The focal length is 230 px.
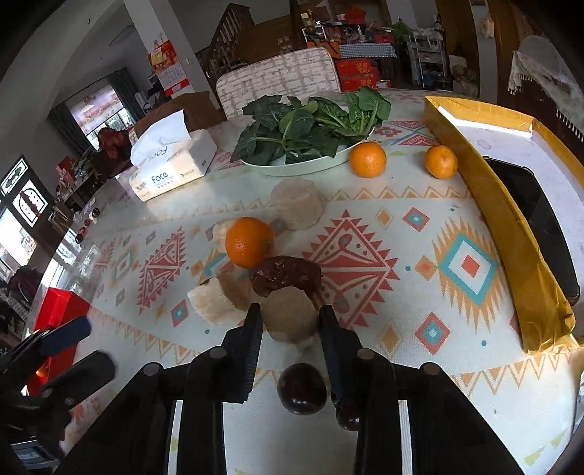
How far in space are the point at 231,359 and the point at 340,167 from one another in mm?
204

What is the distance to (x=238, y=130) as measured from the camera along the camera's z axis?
395mm

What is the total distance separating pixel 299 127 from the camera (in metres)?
0.183

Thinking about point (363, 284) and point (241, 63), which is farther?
point (241, 63)

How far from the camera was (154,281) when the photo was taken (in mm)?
199

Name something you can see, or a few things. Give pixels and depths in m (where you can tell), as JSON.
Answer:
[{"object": "dark round fruit", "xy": [301, 389], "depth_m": 0.088}, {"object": "wrinkled dark red fruit", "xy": [287, 278], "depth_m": 0.128}, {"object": "tissue box", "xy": [172, 172], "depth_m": 0.285}, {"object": "beige round chunk", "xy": [290, 322], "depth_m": 0.103}, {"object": "long yellow box", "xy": [511, 238]}]

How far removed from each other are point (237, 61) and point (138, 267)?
3806 mm

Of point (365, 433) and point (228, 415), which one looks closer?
point (365, 433)

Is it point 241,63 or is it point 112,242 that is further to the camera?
point 241,63

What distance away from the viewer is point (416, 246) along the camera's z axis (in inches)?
5.45

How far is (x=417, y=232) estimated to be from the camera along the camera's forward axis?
144mm

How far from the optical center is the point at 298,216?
16.5cm

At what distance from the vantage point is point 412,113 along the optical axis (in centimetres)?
26.2

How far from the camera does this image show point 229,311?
130 millimetres

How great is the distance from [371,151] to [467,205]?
3.84 inches

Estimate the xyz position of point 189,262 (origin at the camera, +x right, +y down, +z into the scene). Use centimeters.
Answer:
(-9.3, 1.0, 19.7)

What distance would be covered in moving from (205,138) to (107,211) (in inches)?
13.91

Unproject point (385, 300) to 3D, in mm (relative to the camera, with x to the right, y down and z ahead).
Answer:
(59, 29, 124)
